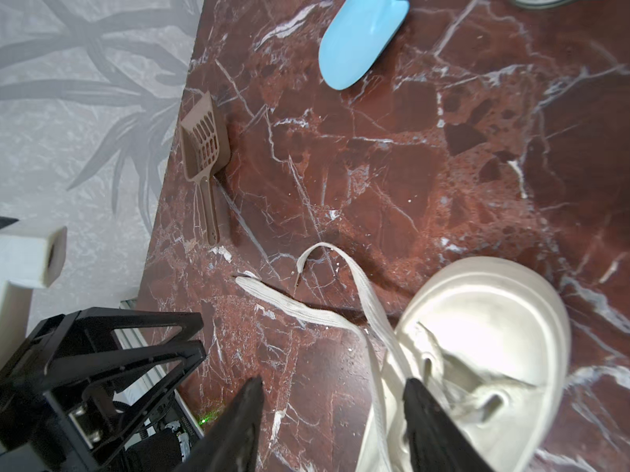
What's the distance between the point at x=421, y=271 and the point at x=75, y=272? [cm]
Answer: About 61.0cm, straight-line.
I want to know how far the point at x=566, y=189 is from the camera. [cm]
Answer: 16.2cm, roughly.
How distant is the point at x=471, y=225 from the point at x=534, y=84? [cm]
Answer: I'd say 9.8cm.
What's the 3D distance the point at x=102, y=168 to the point at x=566, y=189? [cm]
Answer: Straight line: 63.0cm.
Distance of the point at x=567, y=257 from camera < 9.3cm? Reply YES or NO.
Answer: NO
Relative to the camera, is the point at x=421, y=271 farther off than the point at x=102, y=168? Reply YES or NO.
Answer: NO
